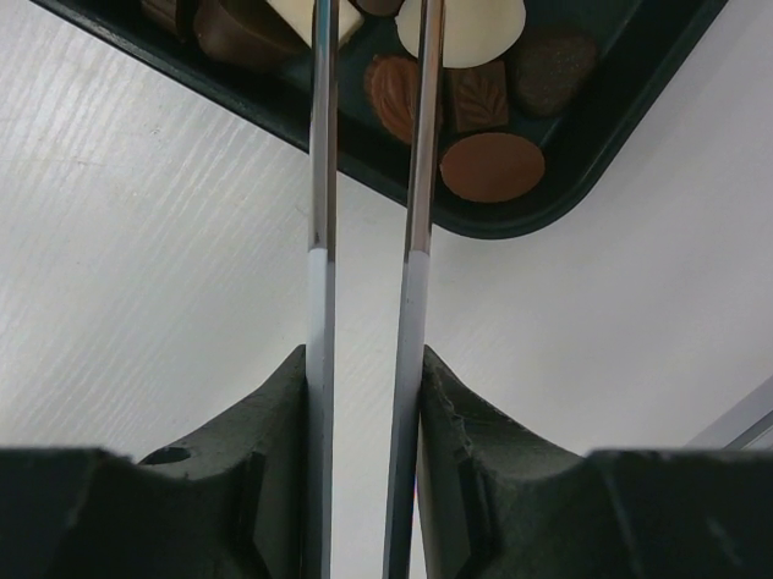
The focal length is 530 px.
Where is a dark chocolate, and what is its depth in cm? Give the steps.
Pixel: (477, 92)
Edge pixels: (475, 67), (481, 130)
Span in the image = √((481 - 475)² + (130 - 67)²) = 63 px
Real span ≈ 2.0 cm
Depth = focal length · real span / span in the image = 530 · 2.0 / 63 = 16.8 cm
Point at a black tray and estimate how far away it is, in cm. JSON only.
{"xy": [647, 31], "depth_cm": 17.2}
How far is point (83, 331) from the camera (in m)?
0.23
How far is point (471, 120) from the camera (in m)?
0.18
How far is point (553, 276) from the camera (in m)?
0.22
